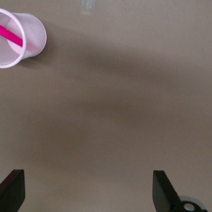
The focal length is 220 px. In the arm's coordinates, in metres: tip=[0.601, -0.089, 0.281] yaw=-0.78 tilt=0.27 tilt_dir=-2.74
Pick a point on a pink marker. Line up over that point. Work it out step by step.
Pink marker: at (7, 33)
Going straight down, the gripper lands at: (112, 76)
Offset right in the image ≈ -0.161 m
Offset up in the image ≈ 0.090 m
Image right, in the arm's axes = (cos(yaw), sin(yaw)) = (cos(-0.78), sin(-0.78)) = (0.711, -0.703)
Image up, in the arm's axes = (-sin(yaw), cos(yaw)) = (0.703, 0.711)
Move = offset right × image right + offset up × image up = -0.161 × (0.711, -0.703) + 0.090 × (0.703, 0.711) = (-0.051, 0.177) m
Goal = tip + move = (0.601, -0.089) + (-0.051, 0.177) = (0.550, 0.088) m
Distance to move = √((-0.051)² + 0.177²) = 0.184 m
Lined up before the move (within 0.02 m)? 0.184 ≥ 0.02, so no
